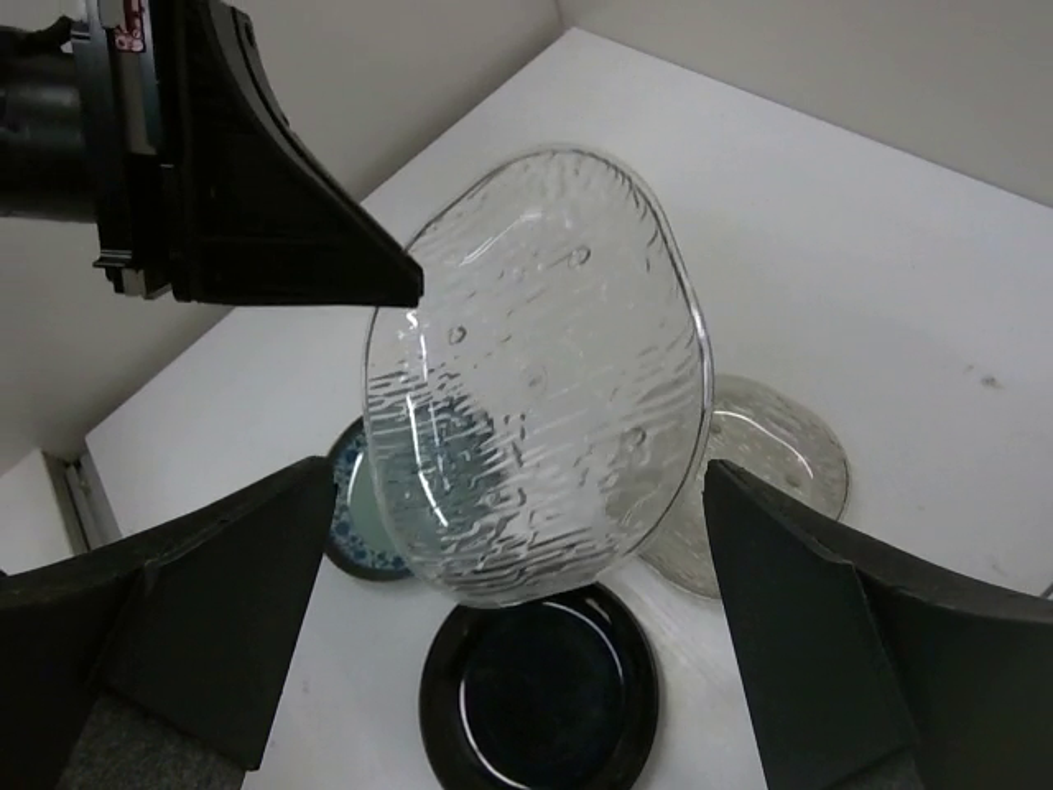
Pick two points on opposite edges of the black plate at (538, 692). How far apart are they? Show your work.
Physical span ~ 14.7 cm
Edges: (422, 687), (657, 687)
Span in the image = 657 - 422 = 235 px
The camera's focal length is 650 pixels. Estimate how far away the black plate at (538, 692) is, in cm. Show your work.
Distance = focal length * physical span / span in the image = 650 * 14.7 / 235 = 40.7 cm
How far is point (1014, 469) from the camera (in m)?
0.376
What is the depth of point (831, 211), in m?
0.506
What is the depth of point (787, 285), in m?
0.485
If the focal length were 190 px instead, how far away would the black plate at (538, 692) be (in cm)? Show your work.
Distance = focal length * physical span / span in the image = 190 * 14.7 / 235 = 11.9 cm
